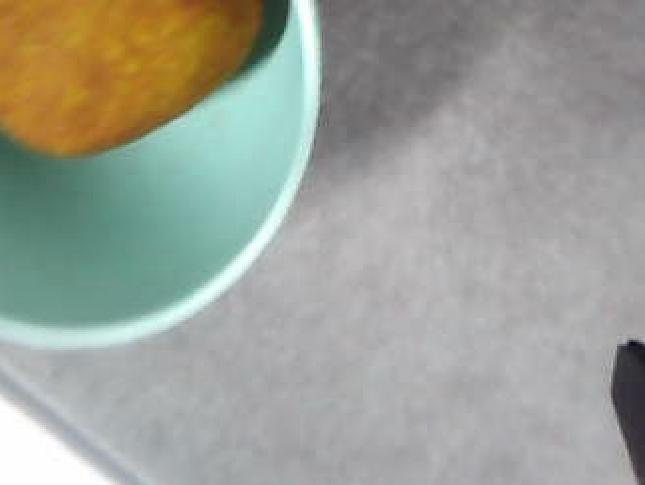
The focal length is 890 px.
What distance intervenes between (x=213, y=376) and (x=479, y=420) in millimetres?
73

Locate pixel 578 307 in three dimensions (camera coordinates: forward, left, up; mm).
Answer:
(226, -63, -16)

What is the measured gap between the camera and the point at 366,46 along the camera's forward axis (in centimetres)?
21.6

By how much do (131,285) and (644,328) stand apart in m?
0.12

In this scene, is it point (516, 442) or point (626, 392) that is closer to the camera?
point (626, 392)

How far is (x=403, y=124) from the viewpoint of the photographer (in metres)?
0.22

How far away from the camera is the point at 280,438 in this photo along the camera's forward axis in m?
0.26

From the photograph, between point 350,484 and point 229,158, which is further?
point 350,484

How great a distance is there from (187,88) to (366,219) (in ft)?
0.20

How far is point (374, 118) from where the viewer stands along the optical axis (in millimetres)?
221

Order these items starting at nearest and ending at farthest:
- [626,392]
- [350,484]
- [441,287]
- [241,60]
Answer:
[626,392], [241,60], [441,287], [350,484]

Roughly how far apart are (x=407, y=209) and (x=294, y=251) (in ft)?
0.11

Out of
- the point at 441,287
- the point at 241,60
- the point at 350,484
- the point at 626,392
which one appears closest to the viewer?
the point at 626,392

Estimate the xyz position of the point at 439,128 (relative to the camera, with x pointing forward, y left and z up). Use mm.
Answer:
(218, -29, 28)

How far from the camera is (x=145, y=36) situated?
180 mm

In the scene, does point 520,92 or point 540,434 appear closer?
point 520,92

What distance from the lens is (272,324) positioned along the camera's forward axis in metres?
0.25

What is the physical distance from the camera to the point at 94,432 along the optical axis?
27.1 cm

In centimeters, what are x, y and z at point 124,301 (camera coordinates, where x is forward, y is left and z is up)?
(19.7, 4.4, -1.3)

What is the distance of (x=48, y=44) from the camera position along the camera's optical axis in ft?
0.60

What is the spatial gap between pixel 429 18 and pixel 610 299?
0.265ft

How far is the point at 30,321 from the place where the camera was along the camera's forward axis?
0.648ft

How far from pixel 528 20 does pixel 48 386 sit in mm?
172
